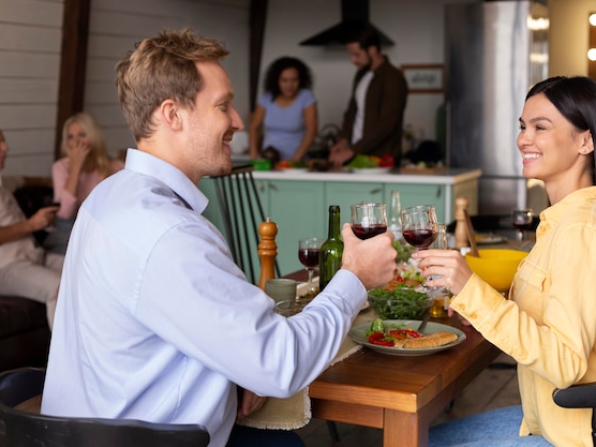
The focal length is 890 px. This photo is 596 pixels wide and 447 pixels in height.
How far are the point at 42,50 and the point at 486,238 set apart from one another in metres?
3.70

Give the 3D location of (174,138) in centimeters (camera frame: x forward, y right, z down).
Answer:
(175, -24, -17)

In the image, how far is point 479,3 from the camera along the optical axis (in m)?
6.87

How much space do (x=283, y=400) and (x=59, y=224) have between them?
11.6ft

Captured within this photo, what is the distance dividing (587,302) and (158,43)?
98cm

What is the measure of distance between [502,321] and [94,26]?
5.54 m

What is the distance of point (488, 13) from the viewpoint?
6822 millimetres

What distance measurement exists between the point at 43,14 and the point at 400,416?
503 cm

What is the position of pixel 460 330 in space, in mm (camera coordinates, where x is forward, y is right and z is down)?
(2220, 403, 266)

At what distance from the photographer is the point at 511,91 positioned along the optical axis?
6.85 m

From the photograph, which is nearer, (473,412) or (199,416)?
(199,416)

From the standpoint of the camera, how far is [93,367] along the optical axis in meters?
1.66

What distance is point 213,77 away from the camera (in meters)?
1.74

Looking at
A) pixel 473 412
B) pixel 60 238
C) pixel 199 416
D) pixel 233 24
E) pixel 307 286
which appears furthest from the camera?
pixel 233 24

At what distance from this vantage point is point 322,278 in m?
2.46

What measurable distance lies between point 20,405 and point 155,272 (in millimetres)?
528

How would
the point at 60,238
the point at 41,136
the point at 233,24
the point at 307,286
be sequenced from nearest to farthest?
the point at 307,286 → the point at 60,238 → the point at 41,136 → the point at 233,24

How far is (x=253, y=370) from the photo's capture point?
1.52 m

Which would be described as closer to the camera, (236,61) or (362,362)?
(362,362)

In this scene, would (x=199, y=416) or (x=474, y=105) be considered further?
(x=474, y=105)

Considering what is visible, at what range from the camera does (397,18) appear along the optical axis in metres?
9.33

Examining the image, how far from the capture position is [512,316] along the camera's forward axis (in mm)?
1788

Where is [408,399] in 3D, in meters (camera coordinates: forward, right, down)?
(1.77, 0.22, 0.35)
